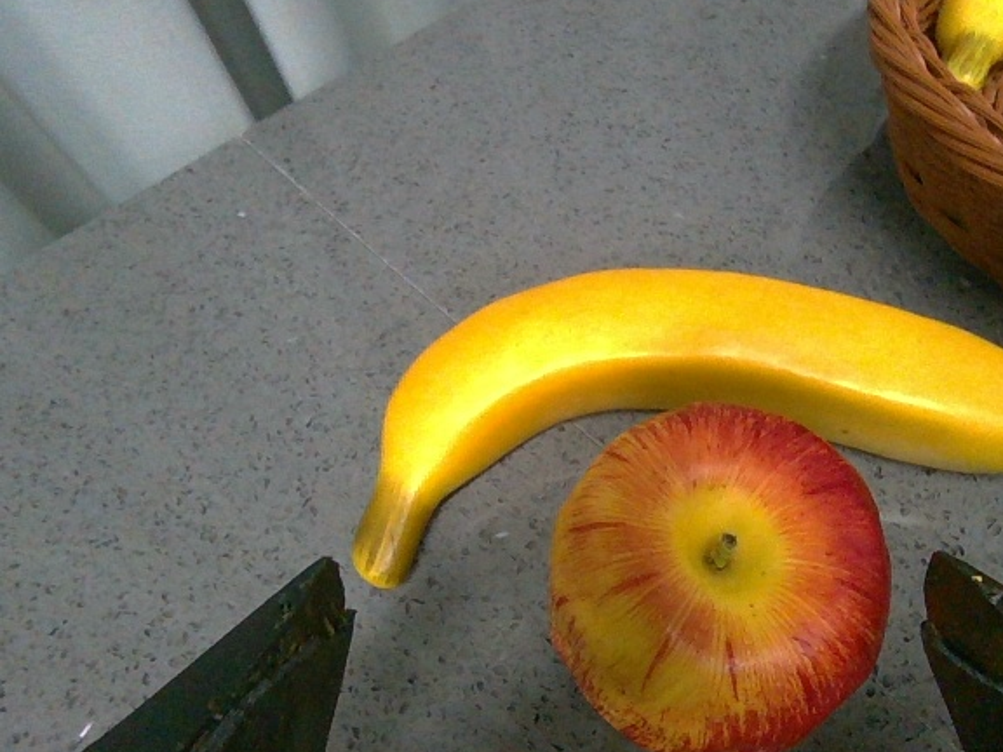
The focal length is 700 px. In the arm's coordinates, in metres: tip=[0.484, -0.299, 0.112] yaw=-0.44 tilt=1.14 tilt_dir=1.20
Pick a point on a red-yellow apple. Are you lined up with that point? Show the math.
Red-yellow apple: at (721, 557)
Spot straight below the gripper: (621, 613)
Gap right in the image ~ 0.019 m
Gap up in the image ~ 0.012 m
Image right, in the arm's axes = (cos(yaw), sin(yaw)) = (cos(-0.44), sin(-0.44)) = (0.905, -0.426)
Image up, in the arm's axes = (-sin(yaw), cos(yaw)) = (0.426, 0.905)
Move = gap right * image right + gap up * image up = 0.019 * (0.905, -0.426) + 0.012 * (0.426, 0.905) = (0.022, 0.003) m
New position = tip + move = (0.484, -0.299) + (0.022, 0.003) = (0.506, -0.296) m
Length of the move = sqrt(0.022**2 + 0.003**2) = 0.022 m
Lined up (within 0.02 m)? 0.022 >= 0.02, so no
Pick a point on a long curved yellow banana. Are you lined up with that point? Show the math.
Long curved yellow banana: at (888, 382)
Spot straight below the gripper: (621, 613)
Gap right in the image ~ 0.069 m
Gap up in the image ~ 0.069 m
Image right, in the arm's axes = (cos(yaw), sin(yaw)) = (cos(-0.44), sin(-0.44)) = (0.905, -0.426)
Image up, in the arm's axes = (-sin(yaw), cos(yaw)) = (0.426, 0.905)
Move = gap right * image right + gap up * image up = 0.069 * (0.905, -0.426) + 0.069 * (0.426, 0.905) = (0.092, 0.033) m
New position = tip + move = (0.484, -0.299) + (0.092, 0.033) = (0.576, -0.266) m
Length of the move = sqrt(0.092**2 + 0.033**2) = 0.098 m
Lined up (within 0.02 m)? 0.098 >= 0.02, so no
